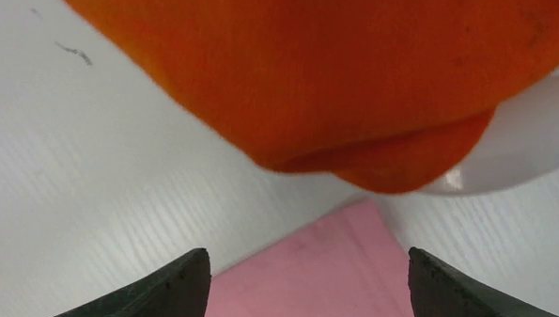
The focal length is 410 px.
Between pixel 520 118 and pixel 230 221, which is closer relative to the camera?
pixel 520 118

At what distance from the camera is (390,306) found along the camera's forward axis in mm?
195

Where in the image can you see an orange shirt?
(349, 63)

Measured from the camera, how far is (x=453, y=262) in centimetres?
18.7

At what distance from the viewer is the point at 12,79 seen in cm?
20.5

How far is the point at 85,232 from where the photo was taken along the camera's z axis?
21.4 cm

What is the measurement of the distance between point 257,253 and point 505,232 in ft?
0.39

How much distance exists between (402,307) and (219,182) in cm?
10.9

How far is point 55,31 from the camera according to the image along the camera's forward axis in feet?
0.65

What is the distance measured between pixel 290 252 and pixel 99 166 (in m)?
0.10

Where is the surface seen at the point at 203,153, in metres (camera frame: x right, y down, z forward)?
(-0.035, -0.002, 0.197)

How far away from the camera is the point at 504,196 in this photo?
0.18 m

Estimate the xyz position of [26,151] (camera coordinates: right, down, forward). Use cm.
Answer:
(-12.3, -0.3, 21.0)

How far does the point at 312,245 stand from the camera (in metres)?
0.20

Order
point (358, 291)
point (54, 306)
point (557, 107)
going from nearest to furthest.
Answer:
point (557, 107), point (358, 291), point (54, 306)

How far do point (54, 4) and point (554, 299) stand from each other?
0.27m

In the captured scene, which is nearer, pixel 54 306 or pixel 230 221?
pixel 230 221

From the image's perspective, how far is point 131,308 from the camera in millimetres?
89
